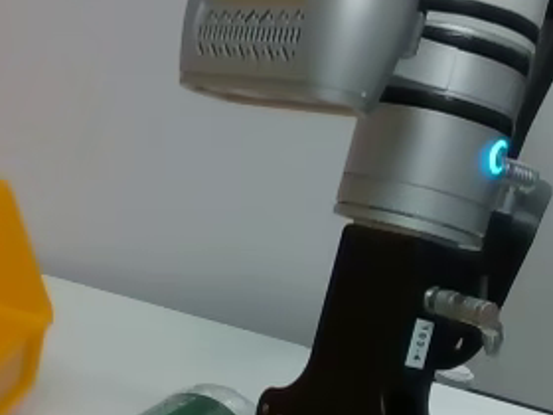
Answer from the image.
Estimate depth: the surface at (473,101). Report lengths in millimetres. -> 416 millimetres
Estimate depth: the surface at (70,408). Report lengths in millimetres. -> 625 millimetres
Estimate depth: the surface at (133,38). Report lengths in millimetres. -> 821 millimetres
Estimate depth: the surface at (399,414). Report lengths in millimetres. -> 426 millimetres
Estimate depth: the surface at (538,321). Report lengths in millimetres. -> 2735 millimetres
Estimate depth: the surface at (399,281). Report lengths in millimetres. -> 421 millimetres
